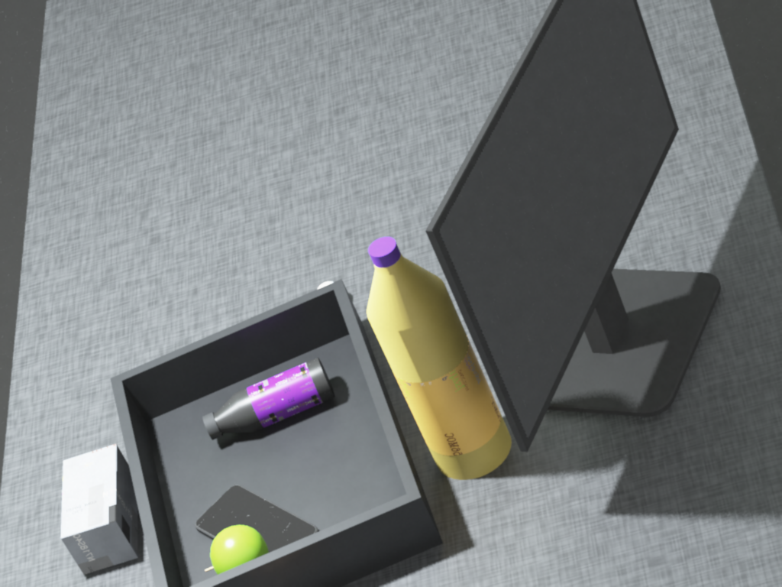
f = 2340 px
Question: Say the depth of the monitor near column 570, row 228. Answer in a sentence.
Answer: The monitor near column 570, row 228 has a depth from the camera of 249 centimeters.

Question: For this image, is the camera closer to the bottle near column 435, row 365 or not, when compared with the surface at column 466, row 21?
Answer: yes

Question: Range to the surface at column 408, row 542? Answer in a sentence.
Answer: Measured from the camera, the surface at column 408, row 542 is 249 centimeters away.

